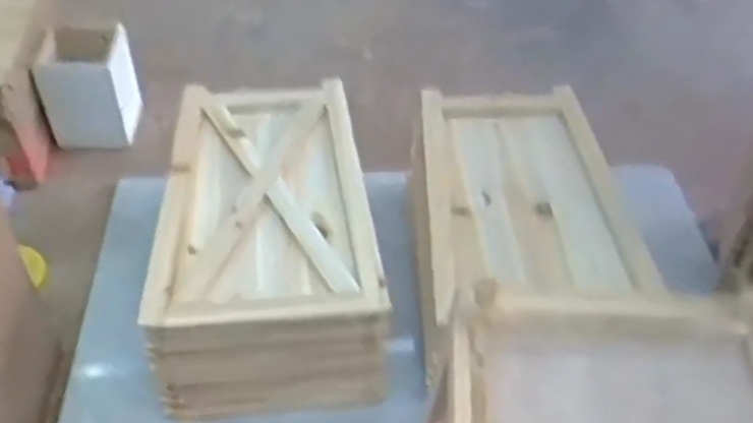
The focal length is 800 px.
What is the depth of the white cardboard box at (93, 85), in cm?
117.1
